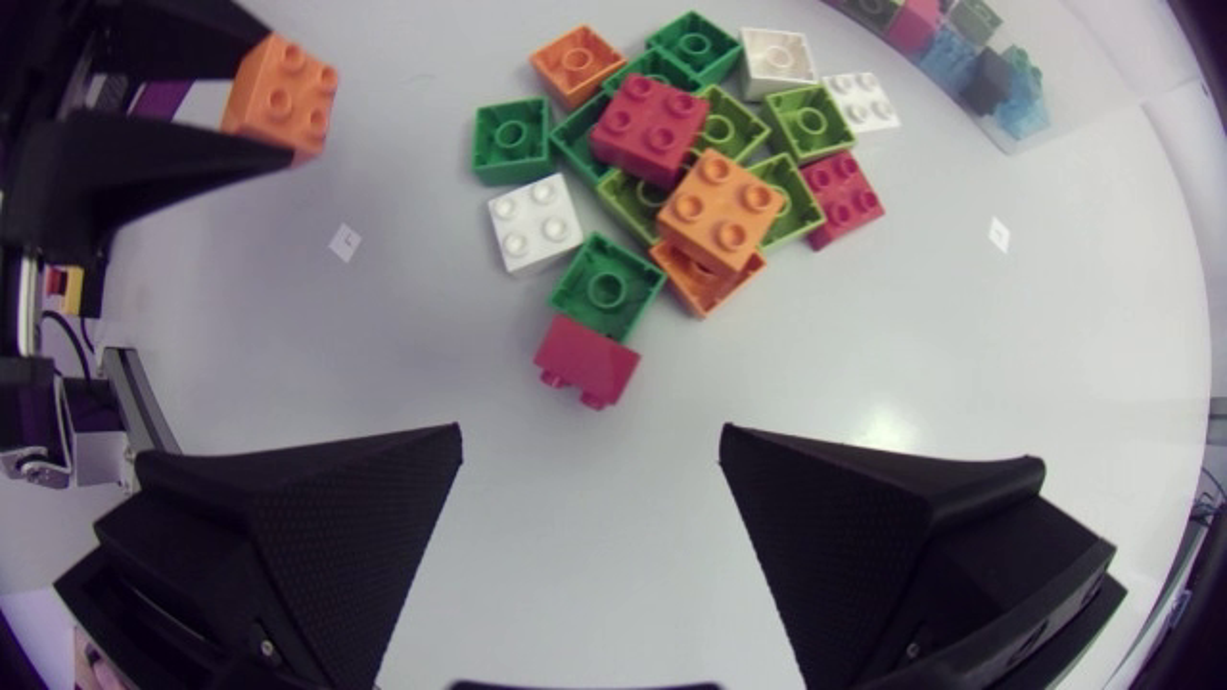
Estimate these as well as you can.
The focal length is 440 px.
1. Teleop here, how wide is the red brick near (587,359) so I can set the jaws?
Around 0.8 inches.
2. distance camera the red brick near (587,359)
Around 5.7 inches.
